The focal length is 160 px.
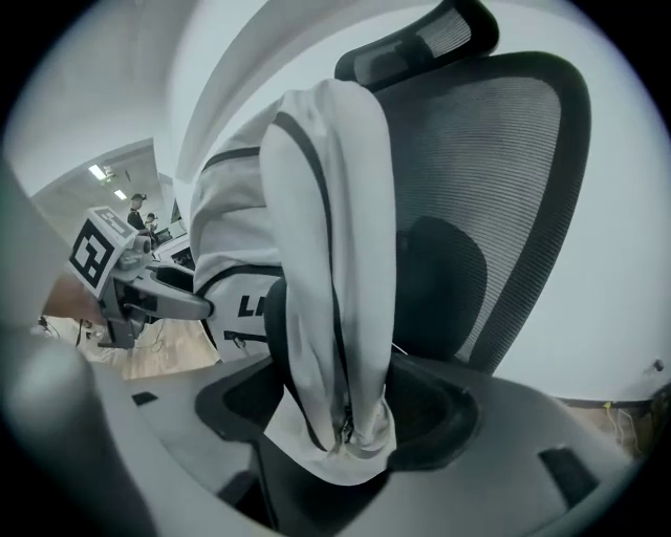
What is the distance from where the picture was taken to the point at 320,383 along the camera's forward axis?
7.0 cm

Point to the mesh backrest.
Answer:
[493,211]

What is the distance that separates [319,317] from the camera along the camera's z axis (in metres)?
0.07

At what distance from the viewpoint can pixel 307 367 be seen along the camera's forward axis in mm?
70

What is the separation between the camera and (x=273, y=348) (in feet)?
0.23

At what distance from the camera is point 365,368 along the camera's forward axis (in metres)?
0.07

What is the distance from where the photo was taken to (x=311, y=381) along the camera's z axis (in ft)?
0.23

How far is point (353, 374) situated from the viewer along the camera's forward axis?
0.236ft
